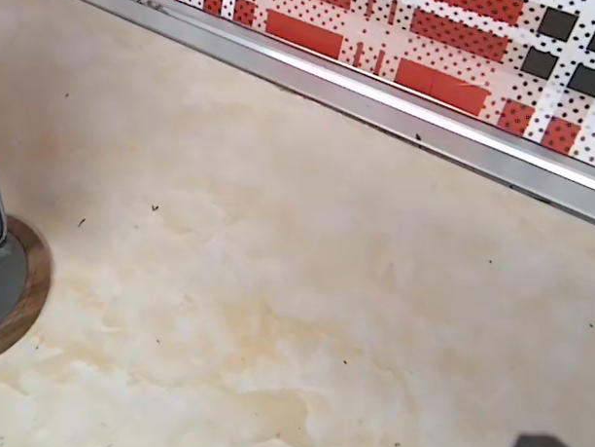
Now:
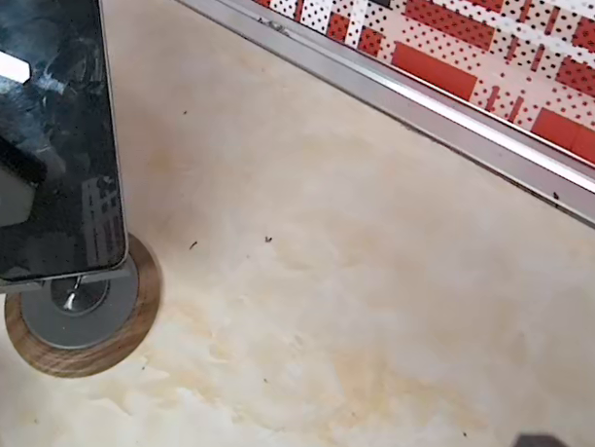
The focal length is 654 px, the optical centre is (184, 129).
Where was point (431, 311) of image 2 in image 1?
[309, 255]
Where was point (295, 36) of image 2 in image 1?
[173, 13]
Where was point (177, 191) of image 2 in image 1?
[62, 172]
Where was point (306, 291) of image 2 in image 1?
[193, 252]
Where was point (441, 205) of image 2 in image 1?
[315, 157]
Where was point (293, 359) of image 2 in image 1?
[183, 318]
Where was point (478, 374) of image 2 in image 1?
[354, 306]
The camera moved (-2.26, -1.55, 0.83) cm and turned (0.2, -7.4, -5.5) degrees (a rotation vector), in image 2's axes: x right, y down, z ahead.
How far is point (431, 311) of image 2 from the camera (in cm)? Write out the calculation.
In image 1: (309, 255)
Lens distortion: small, but non-square pixels can throw off triangulation
Depth ≈ 37.8 cm
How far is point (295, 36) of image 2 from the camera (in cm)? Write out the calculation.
In image 1: (173, 13)
Lens distortion: small, but non-square pixels can throw off triangulation
Depth ≈ 56.7 cm
